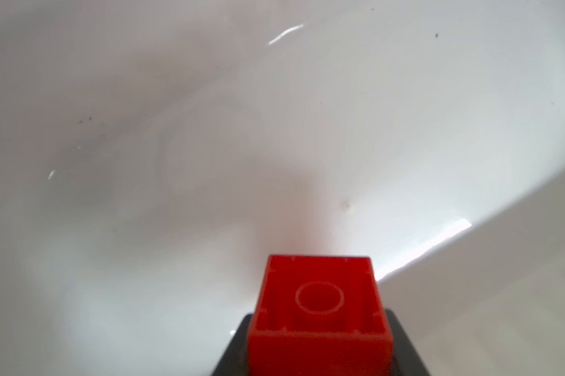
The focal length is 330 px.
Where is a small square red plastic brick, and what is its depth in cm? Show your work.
Location: (308, 375)
Edge pixels: (248, 341), (392, 341)
Span in the image = 392 - 248 = 144 px
Real span ≈ 3.1 cm
Depth = focal length * real span / span in the image = 330 * 3.1 / 144 = 7.1 cm
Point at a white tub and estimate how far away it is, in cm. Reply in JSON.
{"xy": [389, 45], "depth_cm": 11.9}
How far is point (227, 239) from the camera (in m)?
0.12
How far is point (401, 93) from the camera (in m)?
0.12
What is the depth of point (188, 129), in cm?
11.4
